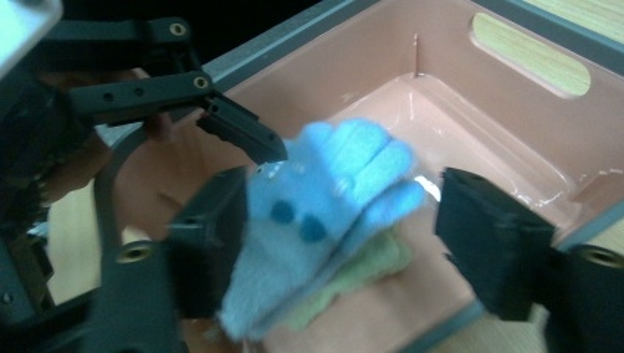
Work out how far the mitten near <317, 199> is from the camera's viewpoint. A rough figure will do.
Looks like 17 cm.
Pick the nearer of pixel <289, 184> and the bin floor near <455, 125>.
That would be pixel <289, 184>.
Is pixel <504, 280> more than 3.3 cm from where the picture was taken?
yes
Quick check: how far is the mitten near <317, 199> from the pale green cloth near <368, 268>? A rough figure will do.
Close to 5 cm.
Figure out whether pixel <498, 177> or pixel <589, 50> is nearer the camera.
Pixel <589, 50>, I think.
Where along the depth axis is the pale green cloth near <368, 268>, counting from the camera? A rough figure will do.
18 cm from the camera.
